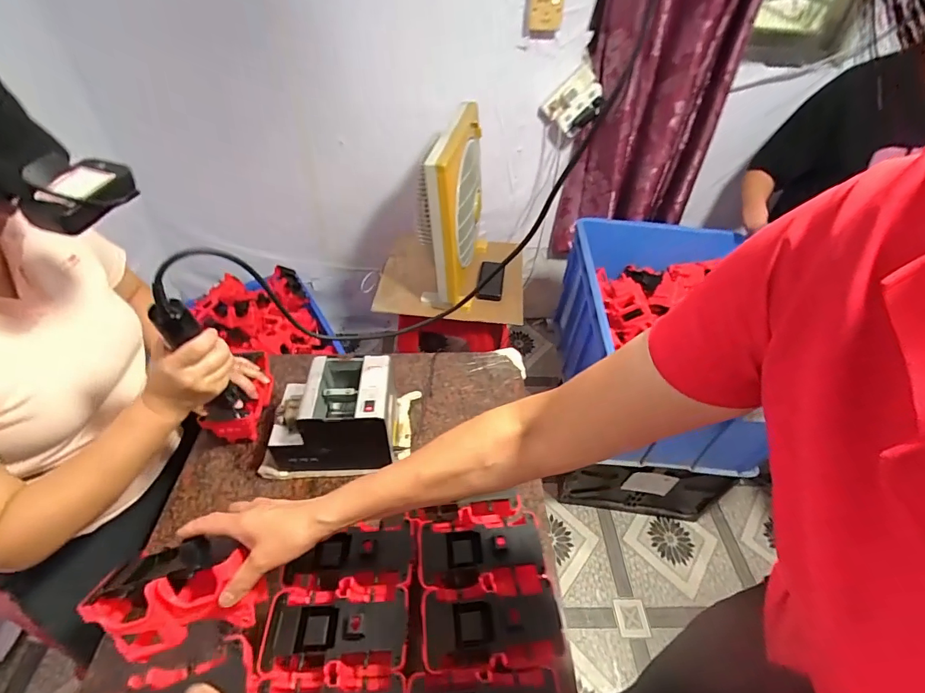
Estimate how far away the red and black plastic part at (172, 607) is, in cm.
44.4
